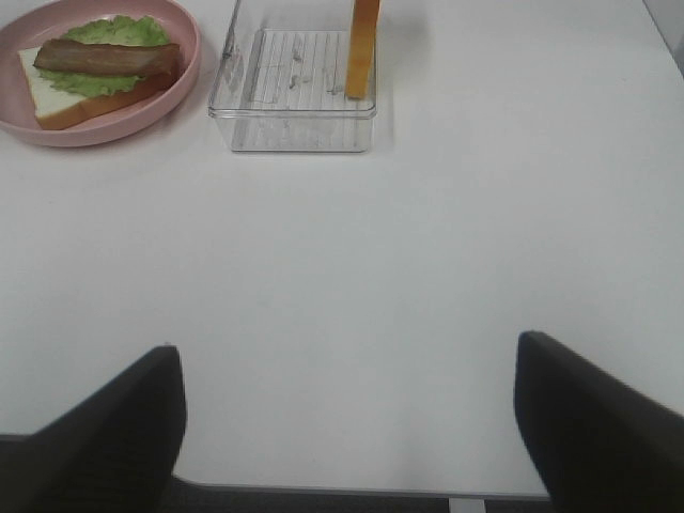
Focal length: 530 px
1. Along the tool's pointing axis, how far past the tip is the sandwich at (108, 64)?
[A] 15.2 inches [B] 9.4 inches
[A] 15.2 inches
2. What's the distance between the gripper's fingertips and the cheese at (359, 50)?
[A] 7.6 inches [B] 27.7 inches [C] 14.5 inches [D] 4.0 inches
[C] 14.5 inches
3. How do I reposition the tool tip sideways and up or down so it's aimed at the sandwich at (108, 64)?
[A] 7.6 inches left, 1.8 inches down [B] 7.6 inches left, 1.8 inches up [C] 7.6 inches right, 1.8 inches up [D] 7.6 inches right, 1.8 inches down
[B] 7.6 inches left, 1.8 inches up
